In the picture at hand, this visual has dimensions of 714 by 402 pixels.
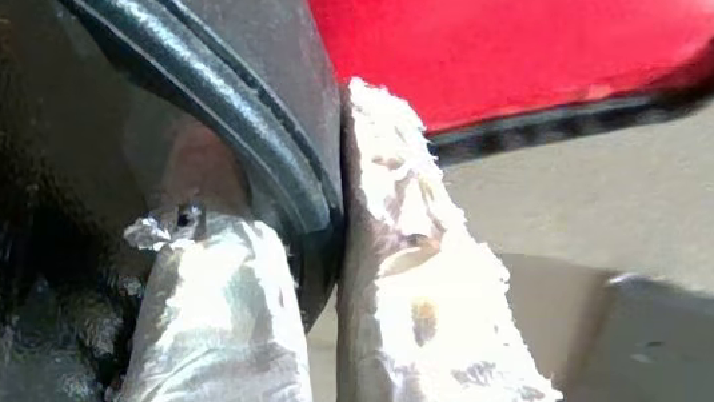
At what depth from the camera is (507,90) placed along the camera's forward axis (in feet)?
0.953

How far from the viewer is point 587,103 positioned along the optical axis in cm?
29.0

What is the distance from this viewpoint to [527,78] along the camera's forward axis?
0.935 feet

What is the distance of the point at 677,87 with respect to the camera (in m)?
0.279

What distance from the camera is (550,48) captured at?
0.274 m

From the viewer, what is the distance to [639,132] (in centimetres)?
29.6

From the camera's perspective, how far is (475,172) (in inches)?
12.93

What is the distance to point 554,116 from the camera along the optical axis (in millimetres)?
296
